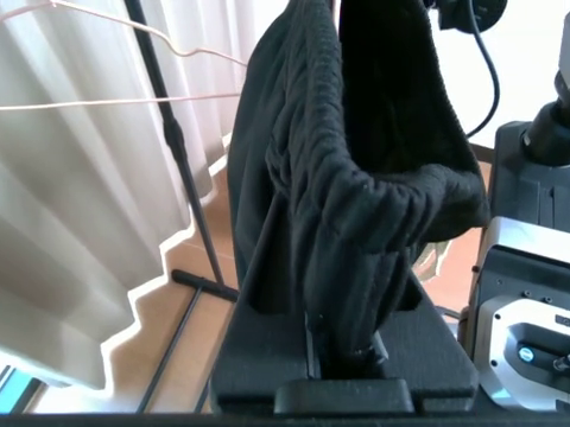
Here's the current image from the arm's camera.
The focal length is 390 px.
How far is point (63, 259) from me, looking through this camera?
868 millimeters.
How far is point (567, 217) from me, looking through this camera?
555 millimeters.
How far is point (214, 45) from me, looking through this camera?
1292 millimeters.
